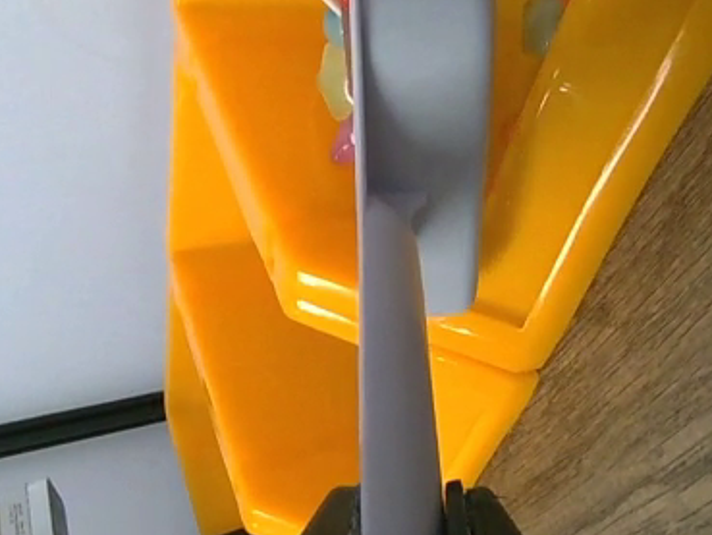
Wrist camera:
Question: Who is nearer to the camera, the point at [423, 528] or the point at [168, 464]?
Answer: point at [423, 528]

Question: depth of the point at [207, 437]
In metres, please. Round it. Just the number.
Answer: 0.42

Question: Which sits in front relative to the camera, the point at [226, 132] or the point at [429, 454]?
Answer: point at [429, 454]

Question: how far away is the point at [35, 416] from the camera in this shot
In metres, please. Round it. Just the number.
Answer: 0.88

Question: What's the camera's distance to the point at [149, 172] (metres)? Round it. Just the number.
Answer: 0.63

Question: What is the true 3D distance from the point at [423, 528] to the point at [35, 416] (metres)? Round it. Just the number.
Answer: 0.89

